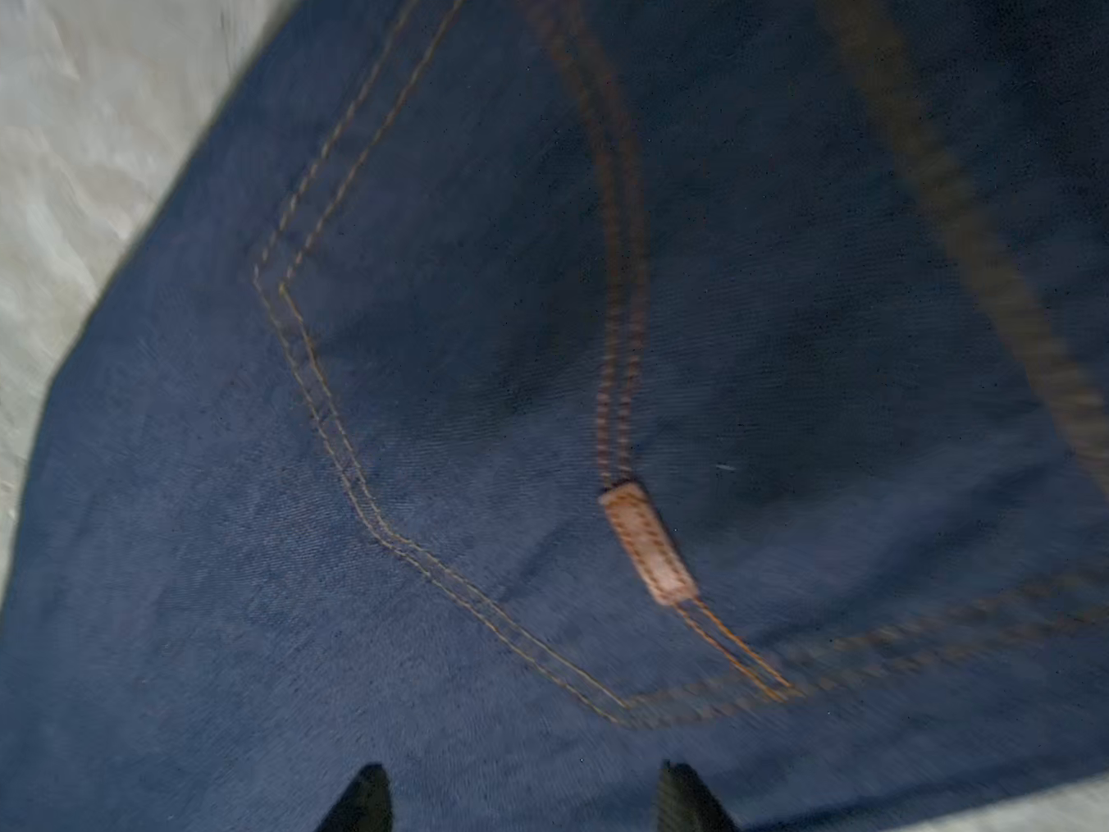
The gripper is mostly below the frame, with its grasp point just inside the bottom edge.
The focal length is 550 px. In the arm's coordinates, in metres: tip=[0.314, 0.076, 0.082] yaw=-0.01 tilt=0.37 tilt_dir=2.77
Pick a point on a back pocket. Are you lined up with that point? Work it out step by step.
Back pocket: pixel (481, 420)
Where the gripper would land: (588, 606)
Offset right in the image ≈ -0.031 m
Offset up in the image ≈ 0.046 m
Image right, in the arm's axes = (cos(yaw), sin(yaw)) = (cos(-0.01), sin(-0.01)) = (1.000, -0.010)
Image up, in the arm's axes = (-sin(yaw), cos(yaw)) = (0.010, 1.000)
Move = offset right × image right + offset up × image up = -0.031 × (1.000, -0.010) + 0.046 × (0.010, 1.000) = (-0.031, 0.046) m
Goal = tip + move = (0.314, 0.076) + (-0.031, 0.046) = (0.283, 0.122) m
Distance to move = √((-0.031)² + 0.046²) = 0.055 m
Lined up (within 0.02 m)? 0.055 ≥ 0.02, so no
